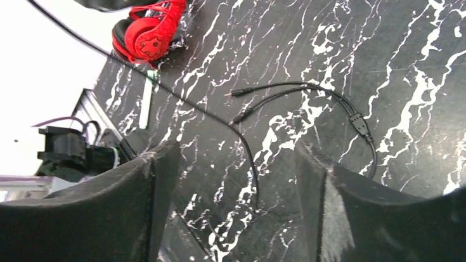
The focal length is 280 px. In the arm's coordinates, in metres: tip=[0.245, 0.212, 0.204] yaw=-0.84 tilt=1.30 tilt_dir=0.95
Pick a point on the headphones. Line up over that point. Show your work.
Headphones: at (143, 33)
Spot straight below the gripper: (349, 177)
Gap right in the image ≈ -0.309 m
Gap up in the image ≈ 0.274 m
Image right, in the arm's axes = (cos(yaw), sin(yaw)) = (cos(-0.84), sin(-0.84)) = (0.667, -0.745)
Image up, in the arm's axes = (-sin(yaw), cos(yaw)) = (0.745, 0.667)
Move = gap right × image right + gap up × image up = -0.309 × (0.667, -0.745) + 0.274 × (0.745, 0.667) = (-0.002, 0.413) m
Target = tip + move = (0.245, 0.212) + (-0.002, 0.413) = (0.243, 0.625) m
Distance to move = √((-0.002)² + 0.413²) = 0.413 m
Lined up before the move (within 0.02 m)? 0.413 ≥ 0.02, so no
